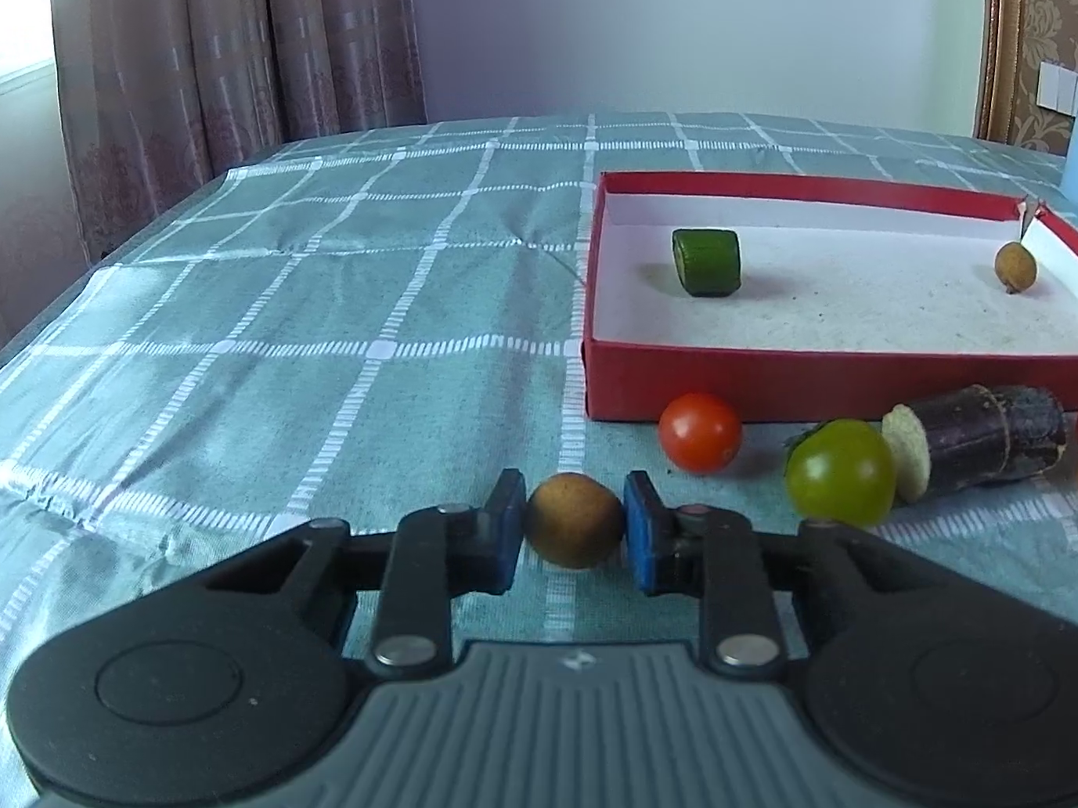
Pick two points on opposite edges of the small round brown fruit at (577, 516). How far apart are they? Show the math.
True span ≈ 2.3 cm
Edges: (555, 565), (594, 480)
Span in the image = √((594 − 555)² + (565 − 480)²) = 94 px
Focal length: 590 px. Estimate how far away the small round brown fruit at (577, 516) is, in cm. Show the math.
Distance from the camera = focal length × true span / span in the image = 590 × 2.3 / 94 = 14.4 cm
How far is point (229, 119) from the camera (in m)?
0.740
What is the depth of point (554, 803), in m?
0.040
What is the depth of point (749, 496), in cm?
17.9
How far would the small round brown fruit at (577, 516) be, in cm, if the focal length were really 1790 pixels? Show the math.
Distance from the camera = focal length × true span / span in the image = 1790 × 2.3 / 94 = 43.8 cm
